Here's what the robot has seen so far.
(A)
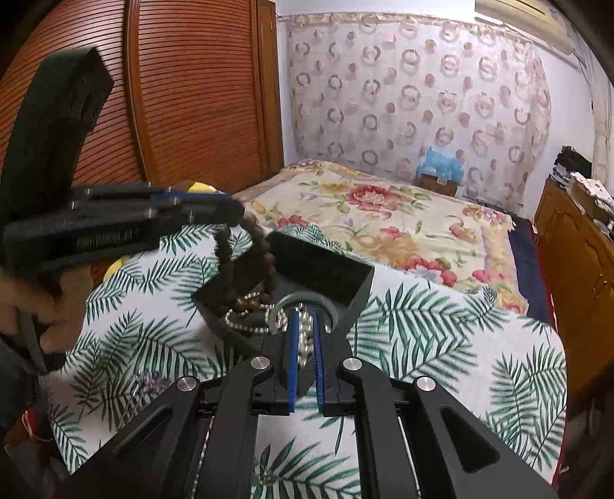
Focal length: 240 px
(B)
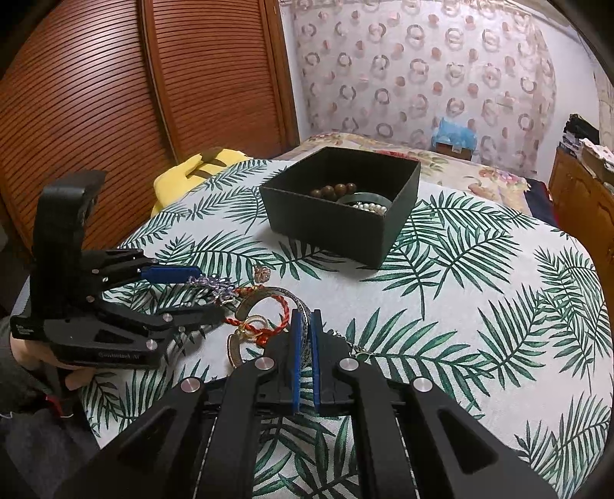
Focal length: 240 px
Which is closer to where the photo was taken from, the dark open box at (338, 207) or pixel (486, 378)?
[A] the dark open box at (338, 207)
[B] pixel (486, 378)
B
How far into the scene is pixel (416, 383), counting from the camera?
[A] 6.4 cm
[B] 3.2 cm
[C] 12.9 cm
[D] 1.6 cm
A
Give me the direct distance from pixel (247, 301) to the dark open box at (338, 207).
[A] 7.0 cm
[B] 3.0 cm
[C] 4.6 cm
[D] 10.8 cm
D
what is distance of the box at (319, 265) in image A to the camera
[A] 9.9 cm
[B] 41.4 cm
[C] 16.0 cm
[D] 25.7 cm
D
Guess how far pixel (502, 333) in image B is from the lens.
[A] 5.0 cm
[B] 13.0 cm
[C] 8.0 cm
B
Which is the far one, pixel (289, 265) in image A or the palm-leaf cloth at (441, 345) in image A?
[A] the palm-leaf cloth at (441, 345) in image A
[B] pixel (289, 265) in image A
B
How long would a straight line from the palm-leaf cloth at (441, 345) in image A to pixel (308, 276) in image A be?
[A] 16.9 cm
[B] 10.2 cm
A
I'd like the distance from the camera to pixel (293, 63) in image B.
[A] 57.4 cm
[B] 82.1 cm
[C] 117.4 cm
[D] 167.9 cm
D
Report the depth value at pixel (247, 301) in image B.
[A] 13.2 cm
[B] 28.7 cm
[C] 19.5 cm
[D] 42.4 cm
C
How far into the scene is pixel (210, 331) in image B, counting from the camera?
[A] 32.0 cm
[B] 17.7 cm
B
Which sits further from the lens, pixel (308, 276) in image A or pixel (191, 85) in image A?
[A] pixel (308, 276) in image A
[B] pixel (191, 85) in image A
B
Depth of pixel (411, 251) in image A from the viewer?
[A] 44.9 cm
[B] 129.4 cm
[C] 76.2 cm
C
